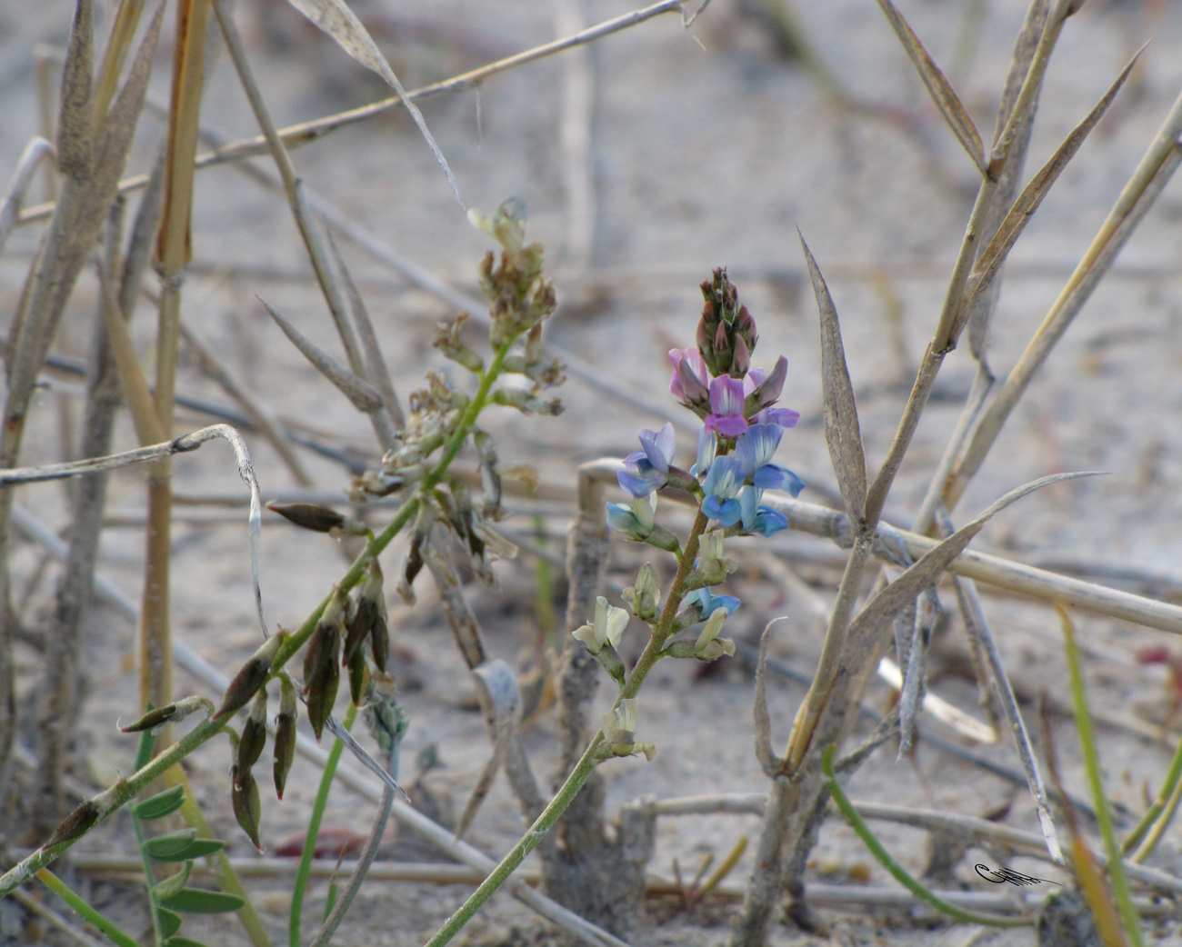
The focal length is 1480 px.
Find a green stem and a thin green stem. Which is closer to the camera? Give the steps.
Green stem: at (405, 509), depth ≈ 15.7 cm
Thin green stem: at (315, 829), depth ≈ 19.3 cm
Compare the depths: 15.7 < 19.3
Closer: green stem
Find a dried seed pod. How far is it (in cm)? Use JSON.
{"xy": [324, 662], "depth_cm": 15.6}
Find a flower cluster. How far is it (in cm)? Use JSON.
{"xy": [708, 482], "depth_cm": 15.8}
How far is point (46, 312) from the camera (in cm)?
20.8
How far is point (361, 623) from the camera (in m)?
0.15
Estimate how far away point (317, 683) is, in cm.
15.6
